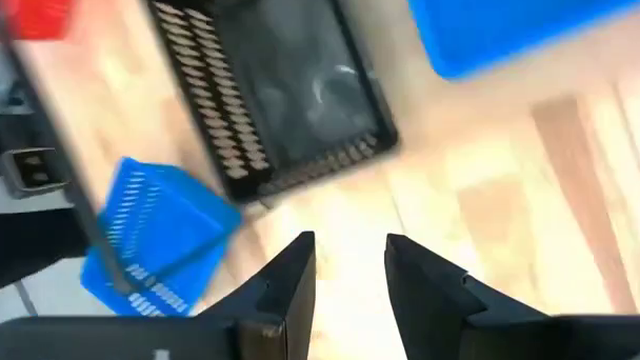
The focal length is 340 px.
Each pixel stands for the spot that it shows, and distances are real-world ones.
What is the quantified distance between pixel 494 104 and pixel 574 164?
0.228ft

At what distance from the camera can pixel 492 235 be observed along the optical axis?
26.3 cm

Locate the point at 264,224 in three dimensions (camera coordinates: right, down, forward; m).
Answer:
(-0.052, 0.042, 0.321)

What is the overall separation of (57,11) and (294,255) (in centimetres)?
38.4

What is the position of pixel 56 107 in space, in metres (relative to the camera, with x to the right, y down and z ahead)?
(-0.288, -0.079, 0.372)

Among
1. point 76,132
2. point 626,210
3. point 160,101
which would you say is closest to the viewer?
point 626,210

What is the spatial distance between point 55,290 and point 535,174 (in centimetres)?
181.2

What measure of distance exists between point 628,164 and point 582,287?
95mm

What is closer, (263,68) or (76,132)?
(263,68)

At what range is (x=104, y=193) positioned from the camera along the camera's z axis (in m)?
0.374

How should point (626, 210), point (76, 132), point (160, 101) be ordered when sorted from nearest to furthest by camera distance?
point (626, 210) → point (160, 101) → point (76, 132)

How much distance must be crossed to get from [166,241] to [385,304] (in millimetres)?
230

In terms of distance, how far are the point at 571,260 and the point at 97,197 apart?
0.456 m

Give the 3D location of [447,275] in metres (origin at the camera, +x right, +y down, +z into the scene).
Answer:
(0.028, 0.021, 0.074)

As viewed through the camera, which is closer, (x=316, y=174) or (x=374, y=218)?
(x=316, y=174)

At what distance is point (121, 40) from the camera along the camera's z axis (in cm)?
33.0

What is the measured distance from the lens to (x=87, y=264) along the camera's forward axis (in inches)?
12.73

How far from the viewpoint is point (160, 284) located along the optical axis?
1.180 ft

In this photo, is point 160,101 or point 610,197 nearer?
point 610,197

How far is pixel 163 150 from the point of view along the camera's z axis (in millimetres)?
338

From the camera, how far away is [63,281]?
1405 mm

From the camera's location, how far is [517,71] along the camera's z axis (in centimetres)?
23.8

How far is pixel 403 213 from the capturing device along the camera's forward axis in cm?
28.0
